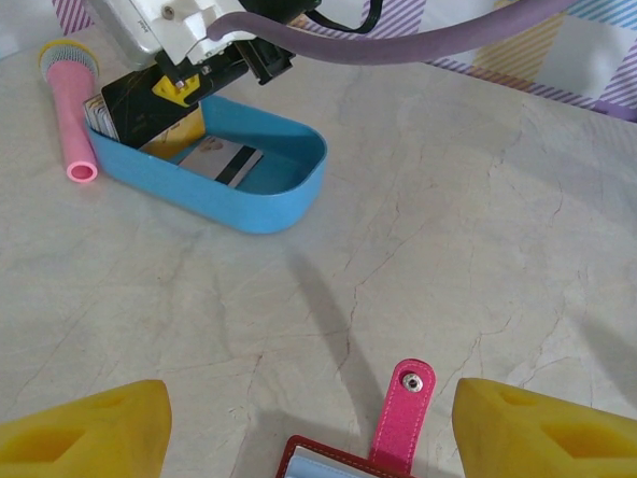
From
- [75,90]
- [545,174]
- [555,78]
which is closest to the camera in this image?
[75,90]

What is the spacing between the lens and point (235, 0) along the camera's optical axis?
224mm

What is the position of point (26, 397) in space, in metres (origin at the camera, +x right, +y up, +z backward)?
(-0.153, -0.083, -0.214)

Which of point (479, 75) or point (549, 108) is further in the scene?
point (479, 75)

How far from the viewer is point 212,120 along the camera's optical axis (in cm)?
37.9

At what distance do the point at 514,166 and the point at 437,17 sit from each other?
301mm

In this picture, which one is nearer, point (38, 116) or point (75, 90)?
point (75, 90)

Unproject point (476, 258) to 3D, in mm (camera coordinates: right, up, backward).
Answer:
(120, -15, -325)

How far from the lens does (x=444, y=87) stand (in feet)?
1.733

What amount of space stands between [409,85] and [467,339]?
0.356m

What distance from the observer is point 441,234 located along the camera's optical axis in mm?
340

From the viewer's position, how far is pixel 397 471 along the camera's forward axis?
0.208 metres

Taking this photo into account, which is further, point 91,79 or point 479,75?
point 479,75

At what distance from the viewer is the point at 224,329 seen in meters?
0.257

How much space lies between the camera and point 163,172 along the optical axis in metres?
0.299

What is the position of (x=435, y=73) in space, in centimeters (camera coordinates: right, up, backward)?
(15.3, 21.6, -55.7)

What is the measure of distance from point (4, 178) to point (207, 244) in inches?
7.06

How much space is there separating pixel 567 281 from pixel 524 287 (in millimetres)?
38

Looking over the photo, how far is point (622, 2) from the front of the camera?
51.5 cm

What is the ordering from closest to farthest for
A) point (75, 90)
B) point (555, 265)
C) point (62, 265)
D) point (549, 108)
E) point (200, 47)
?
point (200, 47) < point (62, 265) < point (555, 265) < point (75, 90) < point (549, 108)

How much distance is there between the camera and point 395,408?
0.717ft

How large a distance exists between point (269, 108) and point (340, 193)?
150 mm

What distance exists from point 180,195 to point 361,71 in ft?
1.077
